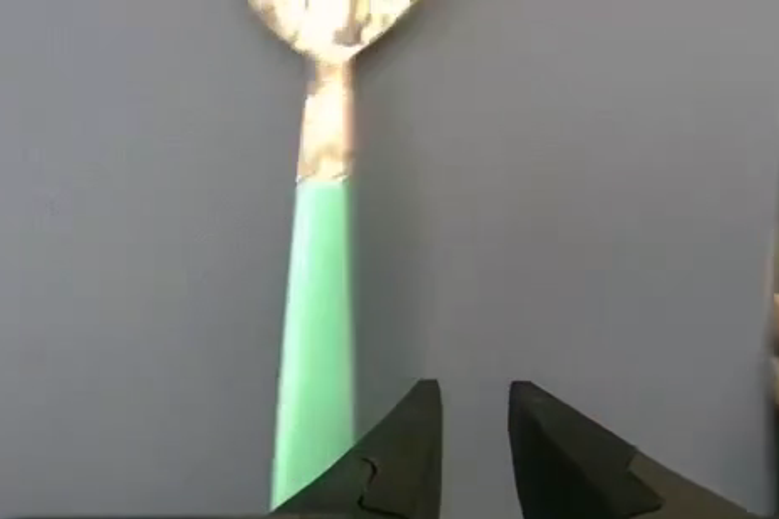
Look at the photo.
> The spoon at column 314, row 287 within 3 inches of the fingers' ends?
yes
